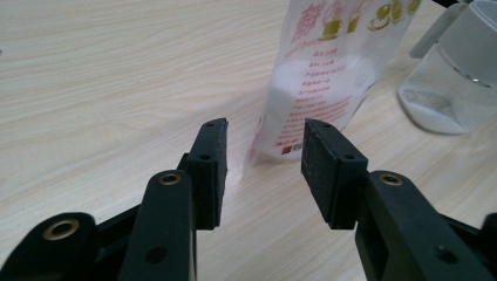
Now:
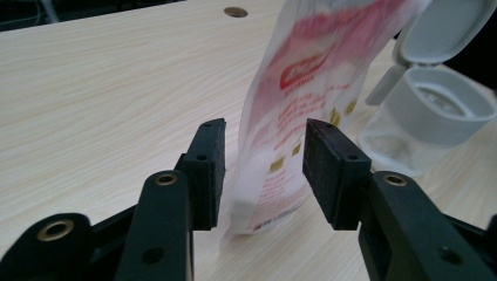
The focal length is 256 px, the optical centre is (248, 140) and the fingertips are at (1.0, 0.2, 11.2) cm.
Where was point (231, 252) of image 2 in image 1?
[255, 176]
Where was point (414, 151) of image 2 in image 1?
[463, 106]
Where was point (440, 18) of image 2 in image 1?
out of view
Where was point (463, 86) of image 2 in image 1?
out of view
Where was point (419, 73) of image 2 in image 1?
[488, 6]
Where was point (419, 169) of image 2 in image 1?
[467, 125]
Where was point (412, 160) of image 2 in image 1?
[460, 115]
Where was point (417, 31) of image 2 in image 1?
out of view
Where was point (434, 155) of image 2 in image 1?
[488, 110]
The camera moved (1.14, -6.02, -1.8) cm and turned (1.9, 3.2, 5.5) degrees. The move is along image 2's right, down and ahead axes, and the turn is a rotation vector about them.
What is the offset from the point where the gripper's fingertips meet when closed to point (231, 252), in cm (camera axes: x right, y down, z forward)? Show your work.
In image 1: (255, 176)
Lens distortion: small
With the camera's turn undone = (255, 176) rotated by (-1.9, -3.2, -5.5) degrees = (245, 185)
Shift in y = 185 - 252 = -67 px
Pixels from centre = 185 - 140 = 45 px
Depth = (focal length * move down - pixels from centre * move ahead) / shift = (256 * (-6.02) - 45 * (-1.8)) / (-67) = (-1541.12 - (-81)) / (-67) = -1460.12 / (-67) = 21.8 cm
Right of the camera = (x - centre x) * depth / focal length = (231 - 248) * 21.8 / 256 = -1.4 cm
Down from the camera = (y - centre y) * depth / focal length = (252 - 140) * 21.8 / 256 = 9.5 cm
Offset = (right, down, depth) - fingertips = (-1.4, 9.5, 21.8) - (1.0, 0.2, 11.2) = (-2.4, 9.3, 10.6) cm
Between the fingers? no
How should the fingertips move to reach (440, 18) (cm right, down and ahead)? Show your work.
In image 1: out of view, so can't triangulate
Depth by eye ≈ 23.6 cm
Right of the camera ≈ 17.9 cm
Down from the camera ≈ -11.5 cm
Offset = (right, down, depth) - fingertips = (17.9, -11.5, 23.6) - (1.0, 0.2, 11.2) = (16.9, -11.7, 12.4) cm
Between the fingers? no
